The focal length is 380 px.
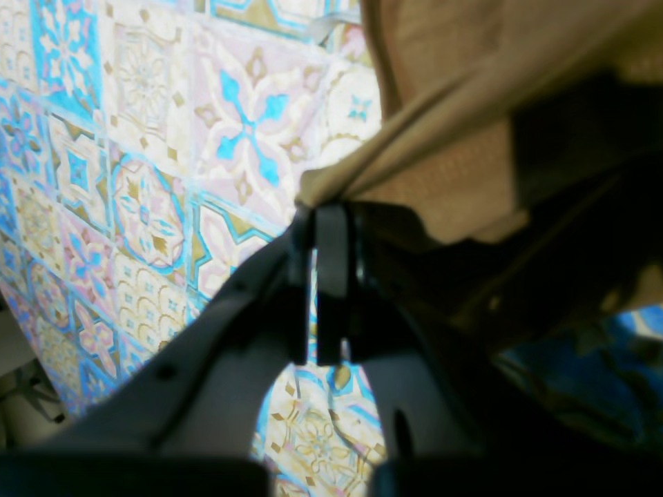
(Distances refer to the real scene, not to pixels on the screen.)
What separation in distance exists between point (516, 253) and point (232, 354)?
0.109 metres

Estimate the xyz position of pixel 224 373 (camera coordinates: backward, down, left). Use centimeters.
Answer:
(-6.8, 2.3, 1.9)

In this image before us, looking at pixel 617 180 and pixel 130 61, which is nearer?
pixel 617 180

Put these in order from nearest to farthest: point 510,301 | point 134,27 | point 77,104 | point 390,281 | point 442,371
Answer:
point 442,371 → point 390,281 → point 510,301 → point 134,27 → point 77,104

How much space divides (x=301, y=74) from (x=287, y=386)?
0.187m

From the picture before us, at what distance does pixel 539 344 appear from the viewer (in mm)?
151

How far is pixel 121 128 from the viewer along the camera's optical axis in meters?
0.262

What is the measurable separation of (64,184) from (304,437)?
0.294m

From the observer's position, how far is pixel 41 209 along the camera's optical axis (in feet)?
1.201

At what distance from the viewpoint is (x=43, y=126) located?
318 mm

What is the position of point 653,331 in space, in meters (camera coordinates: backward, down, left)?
(-0.132, 0.030, -0.114)

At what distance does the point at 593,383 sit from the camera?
14.8cm

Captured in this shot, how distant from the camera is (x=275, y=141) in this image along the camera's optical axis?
19.6cm

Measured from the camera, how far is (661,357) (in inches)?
5.25

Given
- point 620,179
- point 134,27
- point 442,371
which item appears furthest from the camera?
point 134,27

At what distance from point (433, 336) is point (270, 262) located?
0.042 m

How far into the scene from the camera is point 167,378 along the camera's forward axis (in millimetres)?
60

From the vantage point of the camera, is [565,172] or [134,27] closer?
[565,172]

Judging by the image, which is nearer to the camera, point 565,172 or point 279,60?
point 565,172

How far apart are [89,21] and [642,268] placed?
1.080 feet

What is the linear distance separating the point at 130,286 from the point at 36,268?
0.188 metres

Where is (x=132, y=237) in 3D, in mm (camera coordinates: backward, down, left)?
(-295, -8, 156)

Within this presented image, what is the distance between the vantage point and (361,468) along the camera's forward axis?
23.4 centimetres
